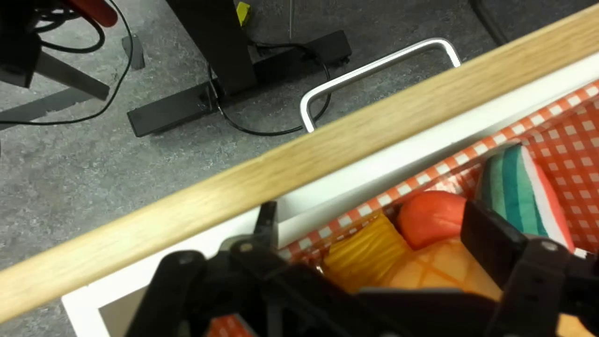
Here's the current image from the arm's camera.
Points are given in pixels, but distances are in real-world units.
**Question:** How far is it from pixel (188, 85) over to pixel (324, 75)?
**Answer:** It's about 16 inches.

**Question:** Give me the depth of pixel (186, 43).
**Answer:** I'd say 40 inches.

**Question:** Can you tell if pixel (155, 145) is more than 80 inches away from the camera?
**Answer:** no

**Question:** Is pixel (324, 75) nearer than 30 inches to the camera or not?
**Answer:** no

